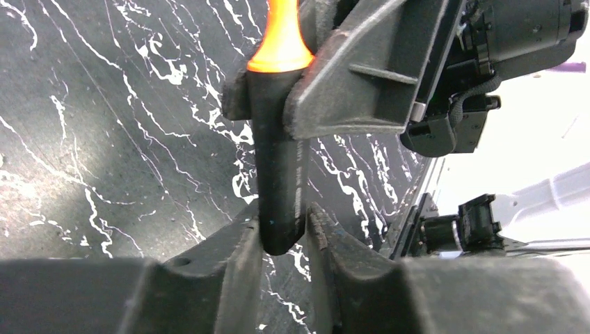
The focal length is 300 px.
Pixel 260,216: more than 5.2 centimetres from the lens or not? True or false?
true

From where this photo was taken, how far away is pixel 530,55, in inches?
8.0 inches

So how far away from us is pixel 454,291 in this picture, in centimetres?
3.2 centimetres

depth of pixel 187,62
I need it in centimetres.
26.6 centimetres

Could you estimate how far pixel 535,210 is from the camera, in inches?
15.4 inches

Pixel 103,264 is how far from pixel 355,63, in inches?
3.9 inches

